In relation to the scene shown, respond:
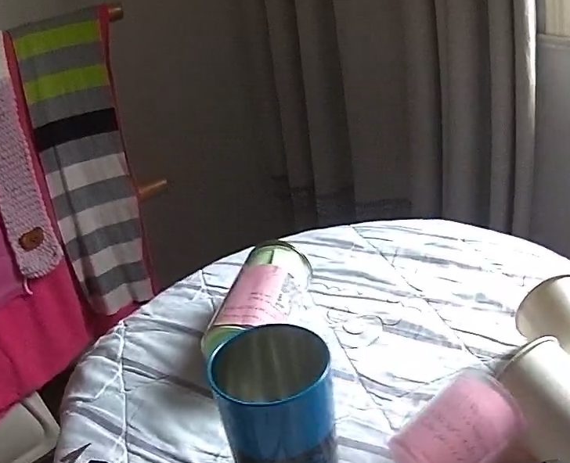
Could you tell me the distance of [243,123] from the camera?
1536 mm

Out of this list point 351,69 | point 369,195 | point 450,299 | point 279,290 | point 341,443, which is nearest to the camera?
point 341,443

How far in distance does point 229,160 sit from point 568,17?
41.96 inches

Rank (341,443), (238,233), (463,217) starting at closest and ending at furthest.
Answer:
(341,443) < (463,217) < (238,233)

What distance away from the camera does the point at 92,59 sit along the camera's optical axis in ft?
3.217

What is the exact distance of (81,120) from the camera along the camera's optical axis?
3.243ft

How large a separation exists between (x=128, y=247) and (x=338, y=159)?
58.1 cm

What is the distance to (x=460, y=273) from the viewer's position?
46.6 cm

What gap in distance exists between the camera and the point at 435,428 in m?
0.241

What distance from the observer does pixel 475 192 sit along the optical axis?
3.125ft

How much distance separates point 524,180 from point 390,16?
0.466m

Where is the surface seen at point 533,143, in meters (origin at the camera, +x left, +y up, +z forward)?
(-0.462, 0.185, 0.822)

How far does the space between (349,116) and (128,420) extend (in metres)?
0.974

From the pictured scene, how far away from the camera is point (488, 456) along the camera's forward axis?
0.232 m

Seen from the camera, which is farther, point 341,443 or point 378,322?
point 378,322

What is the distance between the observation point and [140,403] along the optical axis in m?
0.366

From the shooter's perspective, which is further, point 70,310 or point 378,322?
point 70,310

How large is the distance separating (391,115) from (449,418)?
3.135 ft

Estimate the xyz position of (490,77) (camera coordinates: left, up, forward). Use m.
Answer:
(-0.379, 0.311, 0.833)

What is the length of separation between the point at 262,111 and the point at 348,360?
119.0 centimetres

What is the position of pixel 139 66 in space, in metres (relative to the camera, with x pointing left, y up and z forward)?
(0.416, 0.489, 1.295)

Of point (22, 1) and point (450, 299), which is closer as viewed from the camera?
point (450, 299)

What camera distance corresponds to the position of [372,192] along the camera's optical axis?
1.228 m
